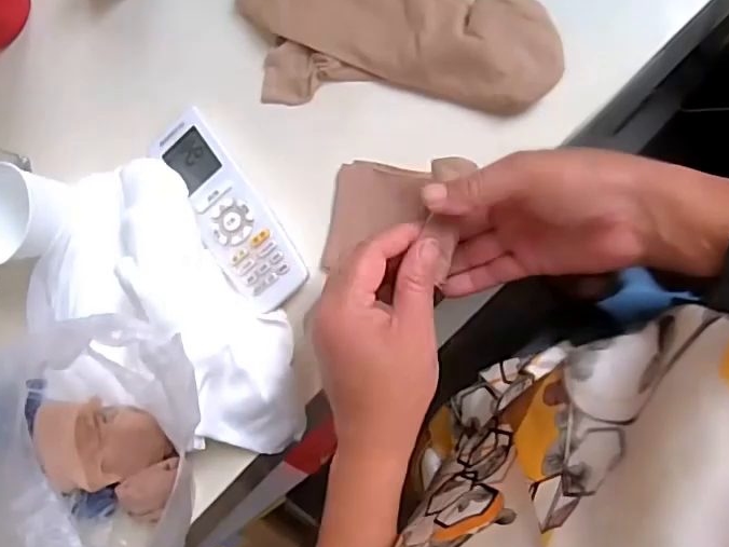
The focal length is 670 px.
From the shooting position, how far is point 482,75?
42.3 centimetres

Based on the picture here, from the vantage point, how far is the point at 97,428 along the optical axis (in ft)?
1.464

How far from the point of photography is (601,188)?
0.335 meters

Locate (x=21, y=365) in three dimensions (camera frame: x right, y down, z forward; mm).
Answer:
(-203, 48, 354)

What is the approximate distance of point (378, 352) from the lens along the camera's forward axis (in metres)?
0.346

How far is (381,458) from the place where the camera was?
34.9 cm

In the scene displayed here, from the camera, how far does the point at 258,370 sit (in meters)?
0.429

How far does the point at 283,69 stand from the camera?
0.462 meters

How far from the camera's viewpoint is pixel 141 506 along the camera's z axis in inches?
18.04

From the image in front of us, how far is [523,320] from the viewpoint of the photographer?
151.2 cm
